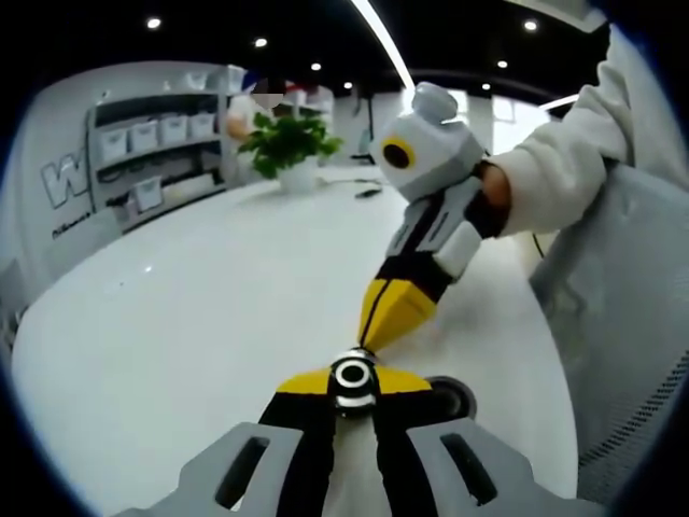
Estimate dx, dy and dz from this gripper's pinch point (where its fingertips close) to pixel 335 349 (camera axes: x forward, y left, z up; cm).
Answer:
(4.8, 1.4, -0.5)

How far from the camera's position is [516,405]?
9.9cm

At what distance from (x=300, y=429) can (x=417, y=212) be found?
17.3 cm

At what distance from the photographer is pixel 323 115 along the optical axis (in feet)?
11.85

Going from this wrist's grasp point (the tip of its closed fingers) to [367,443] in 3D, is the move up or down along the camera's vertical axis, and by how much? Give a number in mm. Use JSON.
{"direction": "down", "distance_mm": 40}

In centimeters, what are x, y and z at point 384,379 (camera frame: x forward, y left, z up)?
(9.4, -1.6, -5.2)

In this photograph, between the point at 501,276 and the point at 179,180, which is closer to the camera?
the point at 501,276

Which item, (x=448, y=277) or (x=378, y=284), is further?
(x=378, y=284)

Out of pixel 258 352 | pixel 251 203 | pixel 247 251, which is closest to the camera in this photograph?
pixel 258 352

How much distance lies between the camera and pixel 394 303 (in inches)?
5.36

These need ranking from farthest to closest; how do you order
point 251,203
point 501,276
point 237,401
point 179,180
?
point 179,180 > point 251,203 > point 501,276 > point 237,401

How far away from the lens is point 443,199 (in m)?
0.16

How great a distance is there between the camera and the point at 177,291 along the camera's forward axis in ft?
0.77

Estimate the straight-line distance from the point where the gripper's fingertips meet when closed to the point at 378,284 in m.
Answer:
0.07

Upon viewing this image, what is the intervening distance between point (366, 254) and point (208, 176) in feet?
8.36

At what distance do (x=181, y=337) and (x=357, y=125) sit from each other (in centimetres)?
481.8

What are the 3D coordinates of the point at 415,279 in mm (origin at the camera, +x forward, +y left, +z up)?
(136, -40, -9)

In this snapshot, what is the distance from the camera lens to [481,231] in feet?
0.44

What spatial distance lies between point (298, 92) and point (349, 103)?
154.3cm

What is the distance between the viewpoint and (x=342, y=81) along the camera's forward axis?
3.75 metres

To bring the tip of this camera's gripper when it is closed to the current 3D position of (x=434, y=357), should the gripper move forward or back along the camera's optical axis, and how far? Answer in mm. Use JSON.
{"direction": "forward", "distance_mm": 34}

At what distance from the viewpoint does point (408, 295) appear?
136mm

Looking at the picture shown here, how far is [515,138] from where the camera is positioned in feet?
11.04

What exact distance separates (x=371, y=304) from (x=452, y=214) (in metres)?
0.08

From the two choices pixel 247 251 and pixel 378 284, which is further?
pixel 247 251

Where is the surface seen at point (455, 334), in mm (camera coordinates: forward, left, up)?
(167, -87, -58)

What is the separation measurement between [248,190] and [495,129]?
498.5 cm
